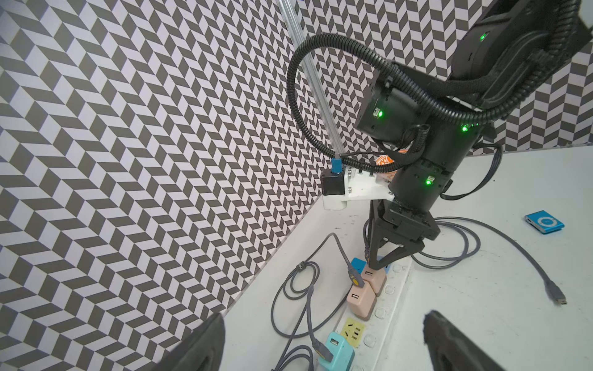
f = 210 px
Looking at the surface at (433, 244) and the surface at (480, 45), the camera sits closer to the surface at (480, 45).
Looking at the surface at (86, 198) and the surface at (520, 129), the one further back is the surface at (520, 129).
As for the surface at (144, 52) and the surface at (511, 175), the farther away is the surface at (511, 175).
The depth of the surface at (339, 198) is 27.5 centimetres.
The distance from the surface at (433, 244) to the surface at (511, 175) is 24.9 centimetres.
